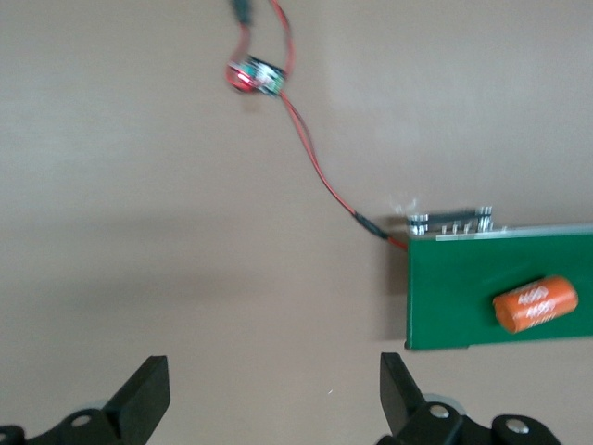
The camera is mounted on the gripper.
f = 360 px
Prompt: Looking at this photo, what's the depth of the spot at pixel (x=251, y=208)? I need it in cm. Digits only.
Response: 48.9

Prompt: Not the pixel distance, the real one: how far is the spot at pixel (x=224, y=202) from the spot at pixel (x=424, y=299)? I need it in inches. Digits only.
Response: 11.4

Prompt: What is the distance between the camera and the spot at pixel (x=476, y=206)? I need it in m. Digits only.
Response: 0.507

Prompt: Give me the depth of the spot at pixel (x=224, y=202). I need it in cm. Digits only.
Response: 48.6

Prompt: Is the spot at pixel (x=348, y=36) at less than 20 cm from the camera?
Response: no

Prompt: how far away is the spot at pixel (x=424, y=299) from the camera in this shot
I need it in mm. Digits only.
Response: 455

